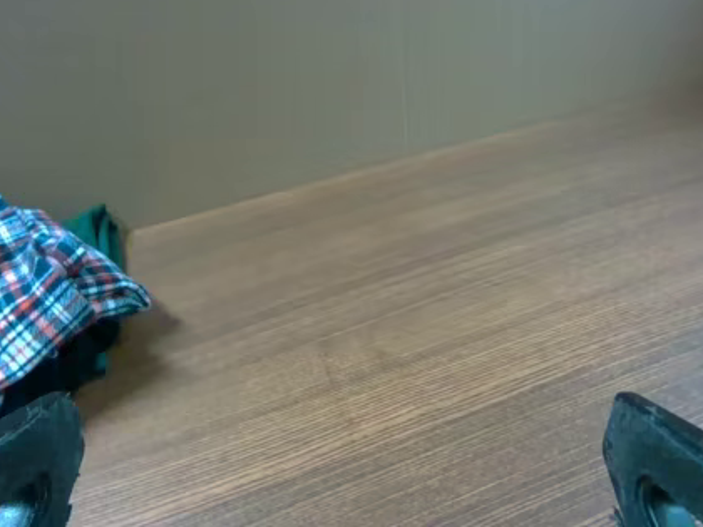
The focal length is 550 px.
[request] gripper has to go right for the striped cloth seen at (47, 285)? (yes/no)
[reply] No
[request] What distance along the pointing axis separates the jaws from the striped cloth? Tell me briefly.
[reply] 21.8cm ahead.
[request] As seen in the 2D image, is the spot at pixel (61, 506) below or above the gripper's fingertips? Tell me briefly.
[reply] The spot at pixel (61, 506) appears below the gripper's fingertips in the 2D image.
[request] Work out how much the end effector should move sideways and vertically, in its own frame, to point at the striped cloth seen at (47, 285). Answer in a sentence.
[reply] It's 18.9cm to the left and 11.0cm down.
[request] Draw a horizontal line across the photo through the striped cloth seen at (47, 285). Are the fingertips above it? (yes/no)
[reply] No.
